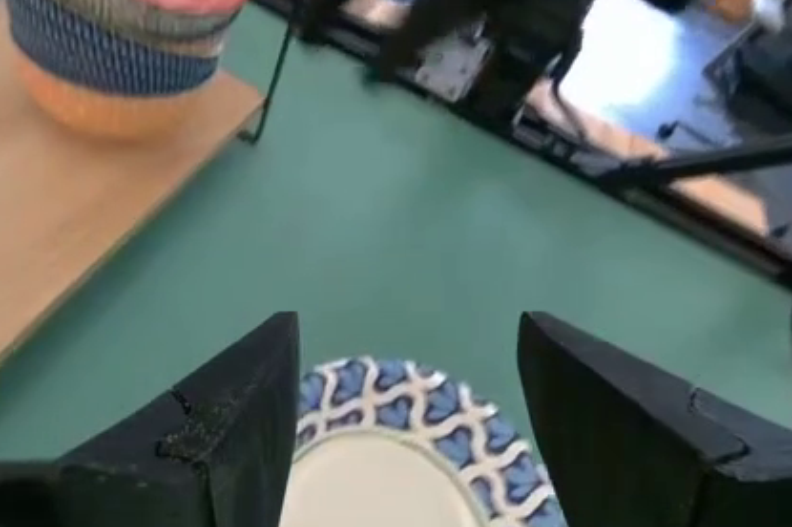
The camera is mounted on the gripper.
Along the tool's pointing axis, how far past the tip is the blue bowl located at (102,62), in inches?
9.7 inches

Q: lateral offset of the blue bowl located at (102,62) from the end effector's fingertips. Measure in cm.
Left: 14.7 centimeters

